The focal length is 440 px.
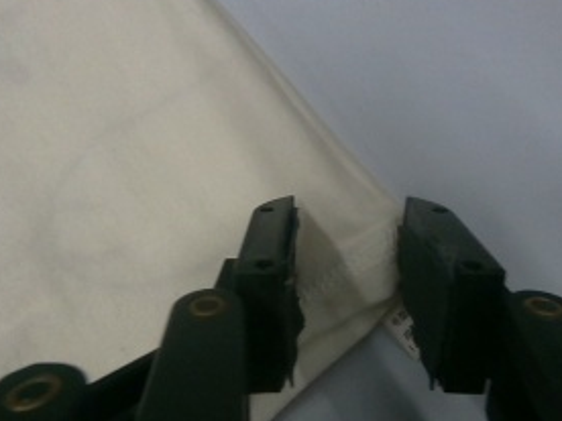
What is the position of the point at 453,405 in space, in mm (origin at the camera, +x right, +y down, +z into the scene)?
(38, 43, 95)

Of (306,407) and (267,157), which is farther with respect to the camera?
(267,157)

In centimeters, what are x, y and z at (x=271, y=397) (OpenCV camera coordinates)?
(-0.2, 4.2, 9.9)

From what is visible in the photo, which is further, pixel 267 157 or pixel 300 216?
pixel 267 157

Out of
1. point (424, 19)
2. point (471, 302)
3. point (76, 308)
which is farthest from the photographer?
point (424, 19)

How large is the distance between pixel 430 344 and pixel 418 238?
0.02 meters

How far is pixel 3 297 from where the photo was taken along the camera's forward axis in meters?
0.11

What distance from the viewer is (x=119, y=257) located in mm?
110

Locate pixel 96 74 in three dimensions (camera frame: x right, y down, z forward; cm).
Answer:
(-5.4, -4.0, 13.4)

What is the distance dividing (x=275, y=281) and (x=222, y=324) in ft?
0.04

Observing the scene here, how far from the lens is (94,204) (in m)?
0.12

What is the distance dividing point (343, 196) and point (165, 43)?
0.08 metres

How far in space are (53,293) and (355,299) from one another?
0.07 m

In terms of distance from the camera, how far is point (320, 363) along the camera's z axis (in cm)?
10.0

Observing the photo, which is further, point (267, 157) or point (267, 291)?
point (267, 157)

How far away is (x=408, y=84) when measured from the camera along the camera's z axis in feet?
0.41

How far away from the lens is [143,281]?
9.4 centimetres

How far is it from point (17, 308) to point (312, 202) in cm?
6.8

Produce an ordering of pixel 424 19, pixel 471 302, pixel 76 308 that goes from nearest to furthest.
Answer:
pixel 471 302 → pixel 76 308 → pixel 424 19

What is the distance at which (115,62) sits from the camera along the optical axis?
0.14 metres

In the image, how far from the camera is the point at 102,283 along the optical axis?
0.10 metres

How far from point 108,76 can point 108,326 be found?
0.08 m

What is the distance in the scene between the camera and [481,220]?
11.0 centimetres
